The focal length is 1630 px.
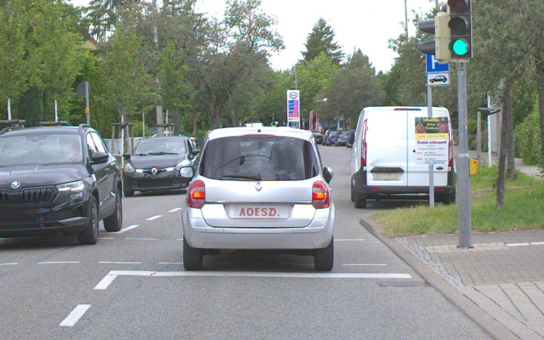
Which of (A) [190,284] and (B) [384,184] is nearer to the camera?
(A) [190,284]

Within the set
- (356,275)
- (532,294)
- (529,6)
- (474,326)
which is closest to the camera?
(474,326)

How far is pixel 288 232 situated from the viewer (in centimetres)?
1686

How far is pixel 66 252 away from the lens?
2098 cm

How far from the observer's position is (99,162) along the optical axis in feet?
76.8

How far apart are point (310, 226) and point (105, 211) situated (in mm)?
5414

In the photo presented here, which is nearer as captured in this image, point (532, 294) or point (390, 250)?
point (532, 294)

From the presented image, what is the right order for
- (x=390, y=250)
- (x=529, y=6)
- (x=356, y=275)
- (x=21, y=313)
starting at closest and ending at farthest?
(x=21, y=313)
(x=356, y=275)
(x=390, y=250)
(x=529, y=6)

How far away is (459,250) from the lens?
20681 mm

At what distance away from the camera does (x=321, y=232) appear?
55.6 feet

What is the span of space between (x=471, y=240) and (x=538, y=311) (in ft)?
28.1

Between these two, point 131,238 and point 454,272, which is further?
point 131,238

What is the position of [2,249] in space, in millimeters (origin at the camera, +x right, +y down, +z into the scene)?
(-3674, 1077, 22304)

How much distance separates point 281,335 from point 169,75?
56058mm

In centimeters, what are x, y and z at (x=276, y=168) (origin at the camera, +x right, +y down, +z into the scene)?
(5, -1, 1706)

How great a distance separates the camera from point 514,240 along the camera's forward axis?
21.9 meters

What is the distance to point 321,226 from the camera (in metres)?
16.9

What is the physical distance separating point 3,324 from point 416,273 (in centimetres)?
613

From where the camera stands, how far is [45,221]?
70.4ft

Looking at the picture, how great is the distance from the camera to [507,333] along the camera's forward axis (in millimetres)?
12594

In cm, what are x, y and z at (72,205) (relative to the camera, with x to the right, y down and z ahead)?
(-261, 46, 2145)

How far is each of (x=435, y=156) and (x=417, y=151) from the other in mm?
1873

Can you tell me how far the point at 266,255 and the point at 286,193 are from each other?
677 millimetres
